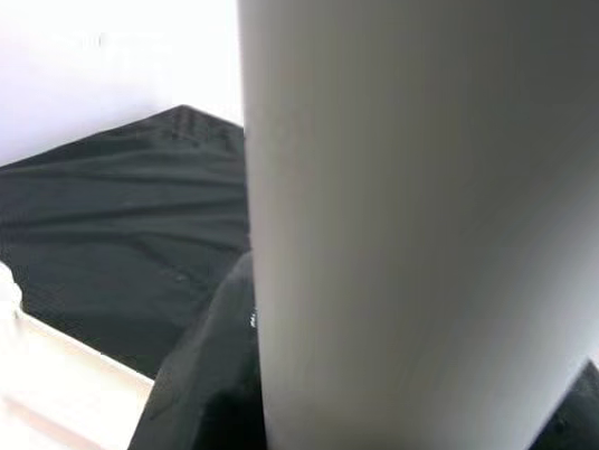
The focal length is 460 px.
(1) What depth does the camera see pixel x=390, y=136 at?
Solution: 41 mm
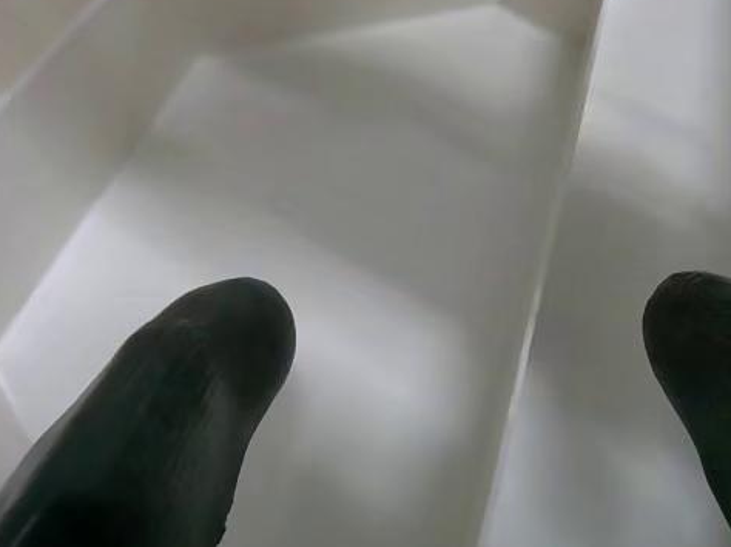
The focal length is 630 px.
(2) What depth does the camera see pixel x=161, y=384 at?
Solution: 67 mm
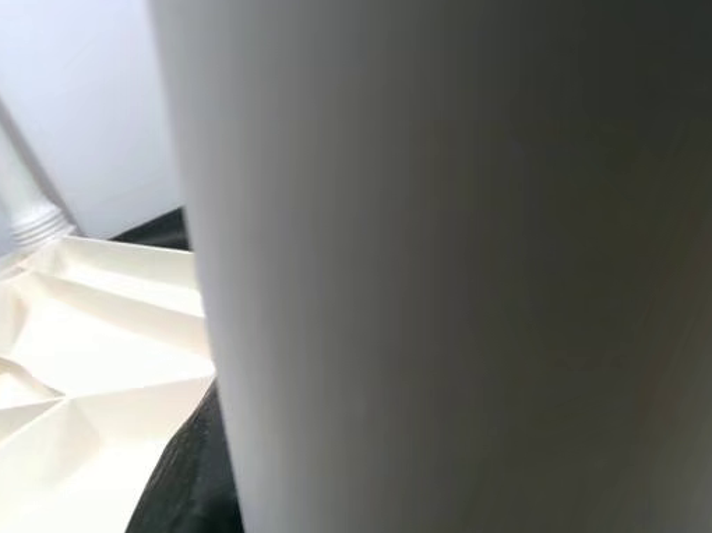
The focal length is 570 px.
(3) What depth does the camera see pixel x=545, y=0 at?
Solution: 39 mm
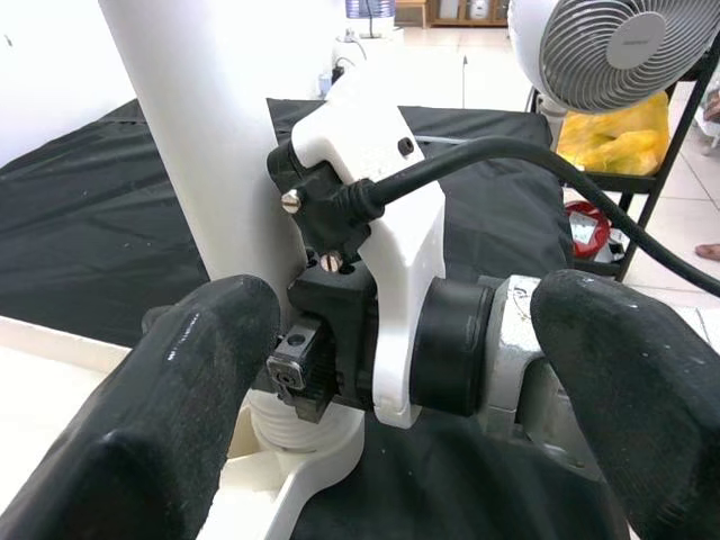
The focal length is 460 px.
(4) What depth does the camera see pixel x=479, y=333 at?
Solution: 147 mm
